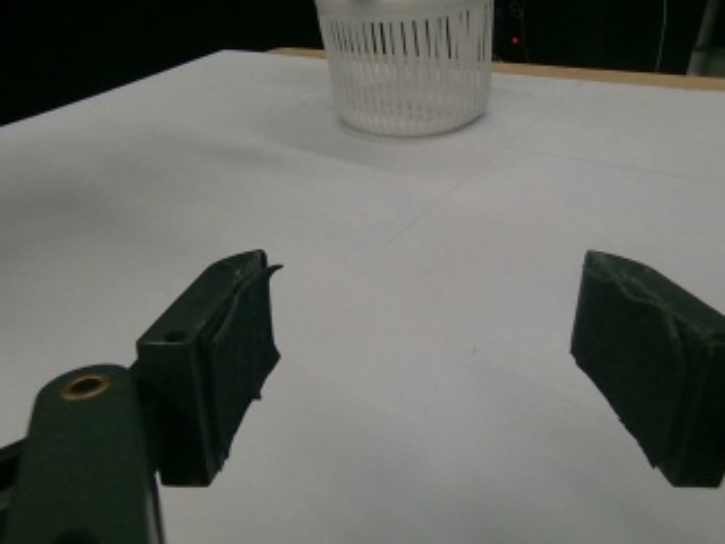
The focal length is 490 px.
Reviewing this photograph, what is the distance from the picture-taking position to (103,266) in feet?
0.920

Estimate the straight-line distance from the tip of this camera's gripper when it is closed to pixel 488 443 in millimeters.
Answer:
73

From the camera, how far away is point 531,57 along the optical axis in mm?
1636

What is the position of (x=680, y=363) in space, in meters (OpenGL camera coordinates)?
(0.046, -0.013, -0.068)

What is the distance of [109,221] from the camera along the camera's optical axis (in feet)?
1.060

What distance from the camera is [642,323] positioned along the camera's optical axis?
77mm

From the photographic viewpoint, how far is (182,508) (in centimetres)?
15.7

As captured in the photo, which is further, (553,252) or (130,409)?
(553,252)

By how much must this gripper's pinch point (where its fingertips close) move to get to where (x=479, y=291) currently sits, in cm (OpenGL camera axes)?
(3.8, -0.2, -10.5)

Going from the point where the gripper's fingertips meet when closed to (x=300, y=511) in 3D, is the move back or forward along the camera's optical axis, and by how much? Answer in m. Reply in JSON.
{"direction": "forward", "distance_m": 0.039}

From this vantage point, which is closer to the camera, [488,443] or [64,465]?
[64,465]

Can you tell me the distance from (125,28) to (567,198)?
94.1cm

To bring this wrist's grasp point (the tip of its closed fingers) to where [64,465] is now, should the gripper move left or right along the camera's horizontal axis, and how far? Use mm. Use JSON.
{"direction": "left", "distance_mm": 47}

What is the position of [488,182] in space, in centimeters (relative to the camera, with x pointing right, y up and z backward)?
(7.6, 5.4, -29.3)

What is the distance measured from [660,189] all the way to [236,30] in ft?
3.587

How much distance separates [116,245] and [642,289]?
0.288 m

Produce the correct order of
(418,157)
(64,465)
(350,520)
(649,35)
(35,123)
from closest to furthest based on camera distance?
(64,465)
(350,520)
(418,157)
(35,123)
(649,35)

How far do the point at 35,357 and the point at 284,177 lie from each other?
178mm

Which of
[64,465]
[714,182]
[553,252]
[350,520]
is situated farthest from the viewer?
[714,182]

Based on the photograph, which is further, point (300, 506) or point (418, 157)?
point (418, 157)

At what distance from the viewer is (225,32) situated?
110.1cm

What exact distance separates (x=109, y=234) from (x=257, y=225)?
95 millimetres

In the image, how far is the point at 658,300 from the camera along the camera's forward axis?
0.248 feet

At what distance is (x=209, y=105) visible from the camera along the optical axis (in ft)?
1.619

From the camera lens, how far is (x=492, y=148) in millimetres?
330

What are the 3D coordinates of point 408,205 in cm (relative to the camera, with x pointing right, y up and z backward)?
(2.7, 3.9, -28.5)
